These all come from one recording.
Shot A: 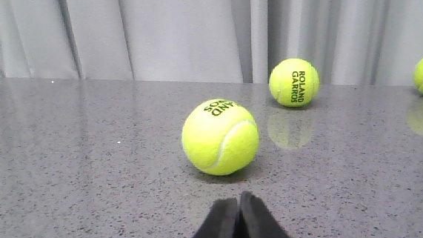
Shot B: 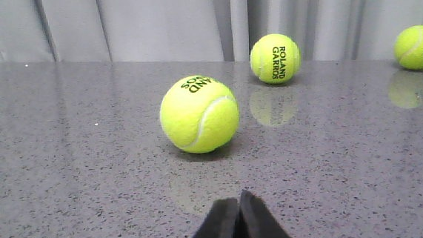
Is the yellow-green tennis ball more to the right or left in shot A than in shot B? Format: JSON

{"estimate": "right"}

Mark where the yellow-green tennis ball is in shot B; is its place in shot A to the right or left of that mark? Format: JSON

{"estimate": "right"}

